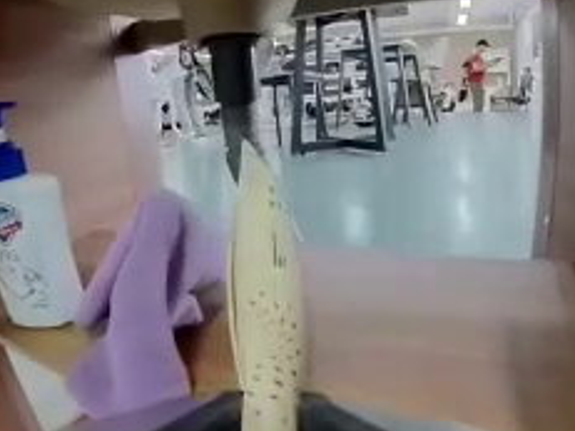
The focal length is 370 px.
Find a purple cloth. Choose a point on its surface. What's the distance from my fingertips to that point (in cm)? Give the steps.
Where the fingertips would meet: at (255, 394), depth ≈ 10.7 cm
Purple cloth: at (168, 255), depth ≈ 18.8 cm
Ahead = object depth - fingertip depth = 18.8 - 10.7 = 8.1 cm
Right of the fingertips ≈ -5.0 cm
Down from the fingertips ≈ -3.4 cm
Distance = √(ahead² + right² + down²) = √(8.1² + (-5.0)² + (-3.4)²) = 10.1 cm
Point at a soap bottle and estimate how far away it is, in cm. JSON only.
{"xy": [18, 215], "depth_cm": 22.8}
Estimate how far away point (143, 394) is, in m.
0.165
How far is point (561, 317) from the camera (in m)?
0.207
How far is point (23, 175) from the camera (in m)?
0.236
